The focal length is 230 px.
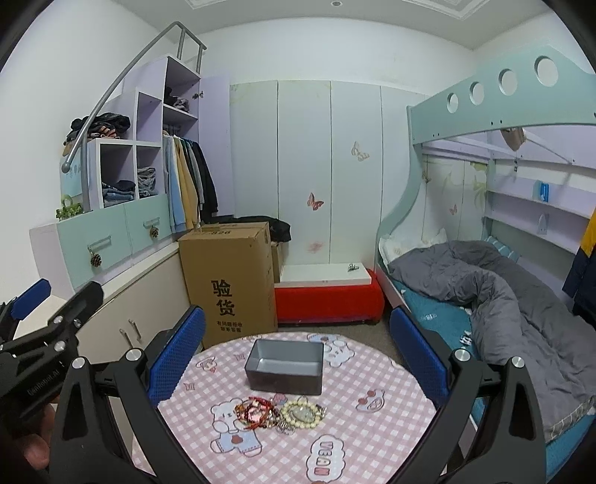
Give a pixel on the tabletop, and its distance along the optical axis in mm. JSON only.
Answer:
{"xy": [373, 428], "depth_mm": 281}

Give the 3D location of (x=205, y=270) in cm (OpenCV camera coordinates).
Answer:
(-46.6, 14.2, 109.8)

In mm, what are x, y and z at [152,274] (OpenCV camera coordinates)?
(-648, 142, 877)

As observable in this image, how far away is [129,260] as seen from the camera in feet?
2.740

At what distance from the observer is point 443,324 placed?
2.948 feet

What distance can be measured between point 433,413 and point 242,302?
3.365 ft

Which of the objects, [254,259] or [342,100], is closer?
[254,259]

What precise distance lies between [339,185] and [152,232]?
1281mm

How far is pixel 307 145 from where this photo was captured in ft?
5.154

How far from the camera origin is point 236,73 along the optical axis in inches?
55.19

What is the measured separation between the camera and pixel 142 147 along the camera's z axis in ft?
3.020

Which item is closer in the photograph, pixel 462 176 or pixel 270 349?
pixel 270 349

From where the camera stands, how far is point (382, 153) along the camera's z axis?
61.28 inches

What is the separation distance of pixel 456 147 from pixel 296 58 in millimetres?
1473

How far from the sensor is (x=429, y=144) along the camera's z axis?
4.806ft

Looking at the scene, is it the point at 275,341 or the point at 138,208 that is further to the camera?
the point at 138,208

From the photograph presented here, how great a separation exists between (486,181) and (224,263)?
2.237 metres

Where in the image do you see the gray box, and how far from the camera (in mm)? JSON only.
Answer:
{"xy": [285, 367], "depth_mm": 446}

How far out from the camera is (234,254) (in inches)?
41.77
